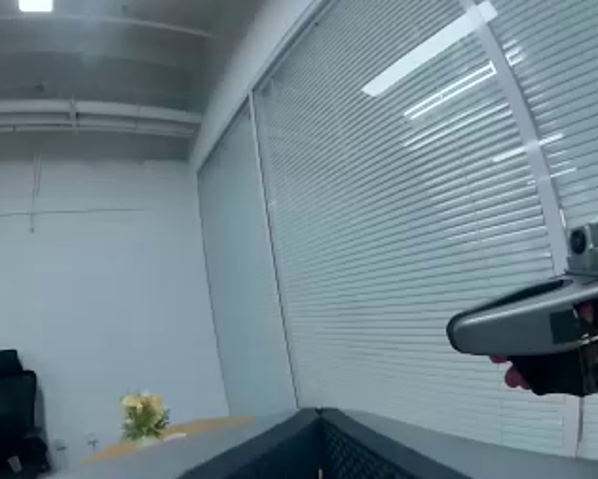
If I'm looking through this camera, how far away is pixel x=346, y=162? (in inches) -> 38.9
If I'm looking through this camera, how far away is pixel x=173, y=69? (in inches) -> 102.3
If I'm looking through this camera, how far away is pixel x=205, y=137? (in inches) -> 87.6
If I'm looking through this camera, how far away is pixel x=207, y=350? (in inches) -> 89.1
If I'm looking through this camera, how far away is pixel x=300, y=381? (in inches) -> 48.1
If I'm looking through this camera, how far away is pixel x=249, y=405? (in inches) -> 68.2
